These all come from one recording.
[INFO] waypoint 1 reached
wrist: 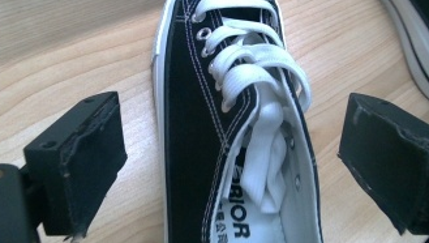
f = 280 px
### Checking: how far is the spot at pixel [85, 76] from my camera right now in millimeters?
189 mm

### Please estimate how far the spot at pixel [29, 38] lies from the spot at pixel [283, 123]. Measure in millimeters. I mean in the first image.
179 mm

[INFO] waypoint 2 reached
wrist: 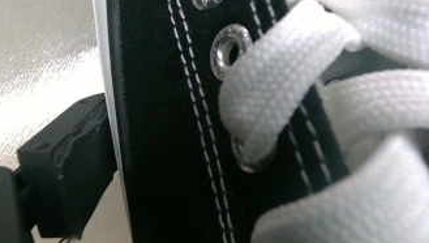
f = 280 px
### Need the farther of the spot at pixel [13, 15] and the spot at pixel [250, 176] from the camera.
the spot at pixel [13, 15]

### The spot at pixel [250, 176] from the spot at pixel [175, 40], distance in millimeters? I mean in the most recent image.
38 mm

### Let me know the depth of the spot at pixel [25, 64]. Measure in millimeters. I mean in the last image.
294 mm

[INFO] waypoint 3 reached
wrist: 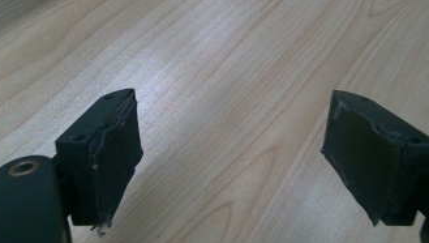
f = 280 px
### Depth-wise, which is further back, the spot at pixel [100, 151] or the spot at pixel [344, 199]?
the spot at pixel [344, 199]

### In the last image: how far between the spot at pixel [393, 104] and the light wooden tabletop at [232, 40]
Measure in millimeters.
117 mm

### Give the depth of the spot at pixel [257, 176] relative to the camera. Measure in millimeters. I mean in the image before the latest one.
60 mm

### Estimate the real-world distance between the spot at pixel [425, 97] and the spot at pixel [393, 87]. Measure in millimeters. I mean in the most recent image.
27 mm

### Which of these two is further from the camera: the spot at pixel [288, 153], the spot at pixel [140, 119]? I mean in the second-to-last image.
the spot at pixel [140, 119]

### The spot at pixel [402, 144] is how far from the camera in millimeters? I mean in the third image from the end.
76 mm

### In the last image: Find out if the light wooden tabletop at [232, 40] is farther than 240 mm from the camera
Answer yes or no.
no

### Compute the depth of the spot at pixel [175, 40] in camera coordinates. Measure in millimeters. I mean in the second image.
71 mm

